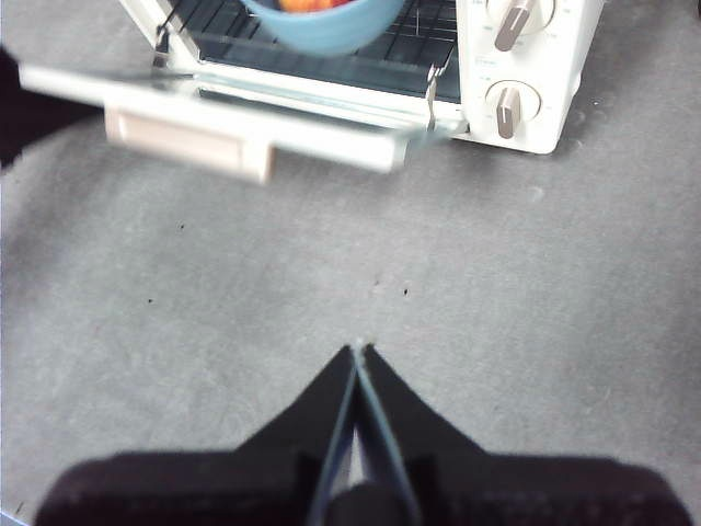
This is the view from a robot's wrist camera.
[INFO] sensor-to-pixel (233, 364) distance: 39 cm.
[INFO] depth at the bowl @ (321, 23): 30 cm.
[INFO] estimated depth of pixel (280, 168): 46 cm.
[INFO] pixel (611, 294) z-depth: 35 cm.
[INFO] pixel (338, 270) distance from lens: 41 cm.
[INFO] further back: pixel (195, 148) or pixel (44, 311): Pixel (44, 311).
[INFO] depth reading for pixel (274, 198): 45 cm.
[INFO] measured distance pixel (274, 198) to the bowl @ (321, 23): 18 cm.
